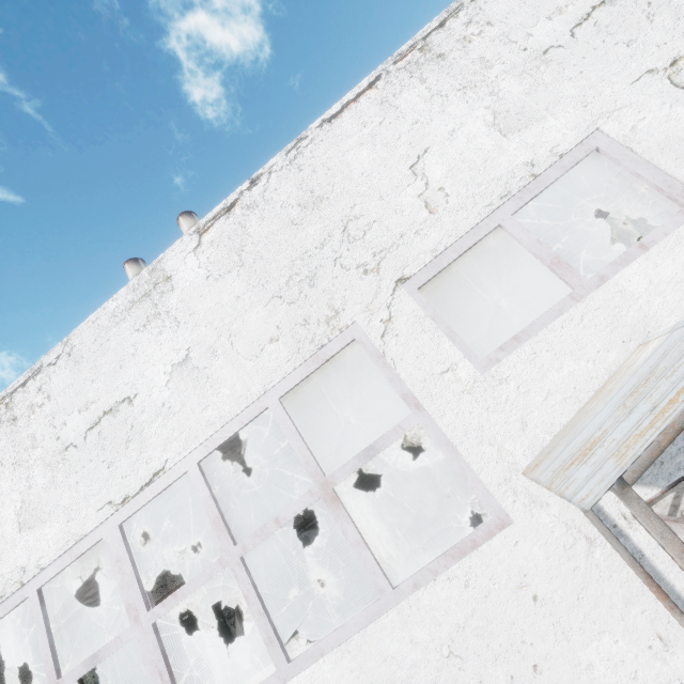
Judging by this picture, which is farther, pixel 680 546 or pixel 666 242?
pixel 666 242

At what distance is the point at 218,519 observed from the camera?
3902mm

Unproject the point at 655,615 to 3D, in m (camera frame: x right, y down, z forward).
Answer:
(2.44, 2.13, 2.66)

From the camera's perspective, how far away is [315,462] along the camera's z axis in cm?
374

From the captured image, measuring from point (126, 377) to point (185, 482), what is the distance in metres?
7.45

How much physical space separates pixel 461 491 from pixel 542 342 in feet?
27.9

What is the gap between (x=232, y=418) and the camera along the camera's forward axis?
4.12m

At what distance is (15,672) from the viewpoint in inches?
583

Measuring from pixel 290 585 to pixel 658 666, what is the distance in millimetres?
9181

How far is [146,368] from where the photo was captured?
4680 millimetres

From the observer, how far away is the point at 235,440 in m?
10.4

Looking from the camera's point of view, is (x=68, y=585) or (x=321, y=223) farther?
(x=68, y=585)

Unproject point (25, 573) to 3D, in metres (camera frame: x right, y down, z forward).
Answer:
(-4.11, 3.00, 4.44)

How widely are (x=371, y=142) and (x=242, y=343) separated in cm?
313

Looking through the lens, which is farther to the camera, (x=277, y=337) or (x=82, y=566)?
(x=82, y=566)

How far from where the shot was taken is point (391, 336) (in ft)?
12.5

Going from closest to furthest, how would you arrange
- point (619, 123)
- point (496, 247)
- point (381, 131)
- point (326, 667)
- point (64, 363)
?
point (326, 667)
point (619, 123)
point (381, 131)
point (64, 363)
point (496, 247)

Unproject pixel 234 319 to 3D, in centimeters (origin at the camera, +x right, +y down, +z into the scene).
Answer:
(-140, -30, 446)

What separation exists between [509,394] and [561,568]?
4.86ft

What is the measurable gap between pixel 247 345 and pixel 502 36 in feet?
16.6

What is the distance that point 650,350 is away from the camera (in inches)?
106

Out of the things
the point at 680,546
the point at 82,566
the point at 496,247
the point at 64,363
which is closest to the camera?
the point at 680,546

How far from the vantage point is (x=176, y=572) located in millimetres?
22953
